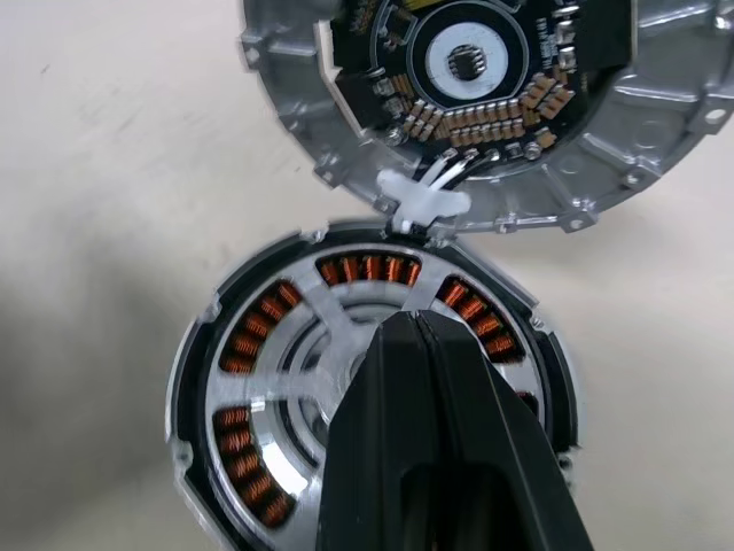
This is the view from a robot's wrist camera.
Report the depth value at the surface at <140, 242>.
15.6 centimetres

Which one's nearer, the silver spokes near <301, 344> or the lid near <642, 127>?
The lid

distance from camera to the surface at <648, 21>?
8.2 centimetres

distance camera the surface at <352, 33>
10.1 centimetres

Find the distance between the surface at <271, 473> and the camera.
10.2 centimetres

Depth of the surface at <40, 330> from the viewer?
13.8 centimetres

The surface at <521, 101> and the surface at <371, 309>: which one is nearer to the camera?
The surface at <521, 101>

